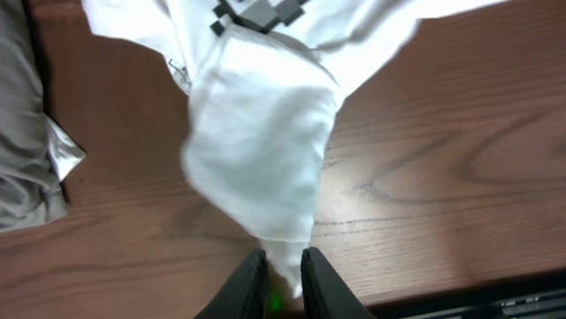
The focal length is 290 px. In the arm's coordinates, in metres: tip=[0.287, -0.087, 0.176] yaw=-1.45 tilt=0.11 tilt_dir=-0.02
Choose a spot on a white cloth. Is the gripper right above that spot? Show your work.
White cloth: at (268, 83)
Where the gripper would land: (281, 140)
Error right in the image ~ -0.010 m
Error up in the image ~ 0.044 m
Image right, in the arm's axes = (cos(yaw), sin(yaw)) = (cos(-1.45), sin(-1.45)) = (0.121, -0.993)
Image up, in the arm's axes = (-sin(yaw), cos(yaw)) = (0.993, 0.121)
Move = error right * image right + error up * image up = -0.010 * (0.121, -0.993) + 0.044 * (0.993, 0.121) = (0.042, 0.015) m
Target = tip + move = (0.287, -0.087) + (0.042, 0.015) = (0.329, -0.072) m
Length of the move = sqrt(0.042**2 + 0.015**2) = 0.045 m
Lined up (within 0.02 m)? 0.045 >= 0.02, so no
